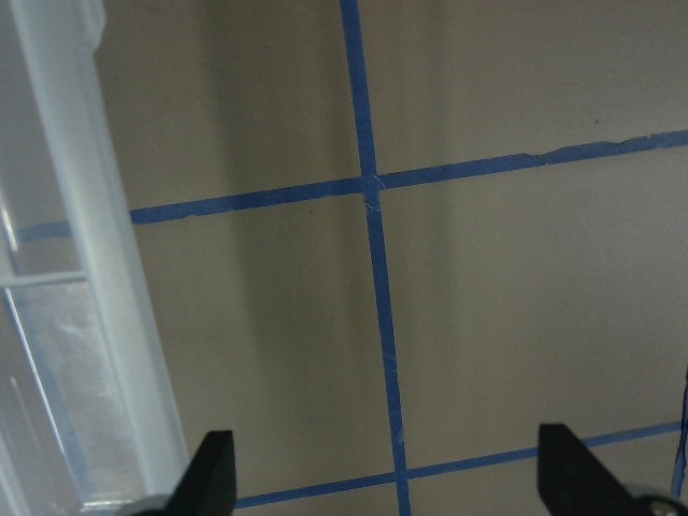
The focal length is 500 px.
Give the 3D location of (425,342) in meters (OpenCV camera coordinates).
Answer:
(0.057, 0.061, 0.363)

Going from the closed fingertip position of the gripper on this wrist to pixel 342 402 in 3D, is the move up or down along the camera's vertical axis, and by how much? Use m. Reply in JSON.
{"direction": "down", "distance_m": 0.050}

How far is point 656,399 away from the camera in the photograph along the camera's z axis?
0.401 metres

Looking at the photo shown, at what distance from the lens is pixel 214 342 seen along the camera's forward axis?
0.348 m

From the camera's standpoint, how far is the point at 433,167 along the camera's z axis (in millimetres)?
320

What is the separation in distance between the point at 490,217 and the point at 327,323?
0.435 ft

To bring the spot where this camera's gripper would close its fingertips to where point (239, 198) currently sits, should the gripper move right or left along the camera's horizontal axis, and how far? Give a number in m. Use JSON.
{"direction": "left", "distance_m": 0.079}

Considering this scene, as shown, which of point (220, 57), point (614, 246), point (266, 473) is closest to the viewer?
point (220, 57)

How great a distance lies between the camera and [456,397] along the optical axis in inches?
15.02

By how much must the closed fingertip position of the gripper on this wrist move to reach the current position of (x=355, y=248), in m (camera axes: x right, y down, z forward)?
(-0.006, -0.064, 0.174)

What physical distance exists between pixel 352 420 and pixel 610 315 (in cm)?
20.8

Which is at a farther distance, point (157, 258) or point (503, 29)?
point (157, 258)

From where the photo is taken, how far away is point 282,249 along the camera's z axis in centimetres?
33.0

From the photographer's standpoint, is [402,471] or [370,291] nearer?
[370,291]

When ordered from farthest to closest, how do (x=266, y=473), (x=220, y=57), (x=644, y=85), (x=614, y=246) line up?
(x=266, y=473) > (x=614, y=246) > (x=644, y=85) > (x=220, y=57)

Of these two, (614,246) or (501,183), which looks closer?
(501,183)

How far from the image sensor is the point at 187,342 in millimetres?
346

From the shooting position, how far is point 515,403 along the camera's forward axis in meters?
0.389

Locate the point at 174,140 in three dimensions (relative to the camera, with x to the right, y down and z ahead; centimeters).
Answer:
(-10.3, -7.1, 30.1)

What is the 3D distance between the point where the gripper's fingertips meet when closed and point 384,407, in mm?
226

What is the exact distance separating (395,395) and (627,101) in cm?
25.4

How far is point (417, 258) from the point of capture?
0.340m

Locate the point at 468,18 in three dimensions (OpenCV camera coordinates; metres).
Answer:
(0.071, -0.140, 0.292)

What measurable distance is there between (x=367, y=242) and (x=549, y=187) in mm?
127

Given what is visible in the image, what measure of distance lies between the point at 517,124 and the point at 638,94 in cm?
8.0

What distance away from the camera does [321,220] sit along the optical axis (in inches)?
12.82

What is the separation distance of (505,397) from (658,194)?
182 mm
